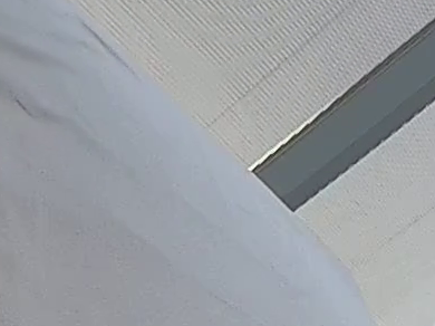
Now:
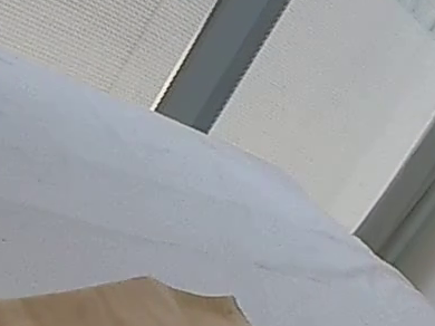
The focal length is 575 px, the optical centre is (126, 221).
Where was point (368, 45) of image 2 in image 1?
out of view
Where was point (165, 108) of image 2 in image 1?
[262, 173]
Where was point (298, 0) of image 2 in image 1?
[421, 116]
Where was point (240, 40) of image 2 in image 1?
[354, 135]
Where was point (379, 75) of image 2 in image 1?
out of view
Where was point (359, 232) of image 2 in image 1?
out of view
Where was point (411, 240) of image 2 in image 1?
out of view
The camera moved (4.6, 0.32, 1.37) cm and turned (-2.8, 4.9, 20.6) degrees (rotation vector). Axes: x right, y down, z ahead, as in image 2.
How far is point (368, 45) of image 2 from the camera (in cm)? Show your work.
Match in image 1: out of view, so can't triangulate
Depth: about 162.3 cm
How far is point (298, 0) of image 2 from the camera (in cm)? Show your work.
Match in image 1: (421, 116)
Lens distortion: too large to triangulate
Depth: about 143.0 cm
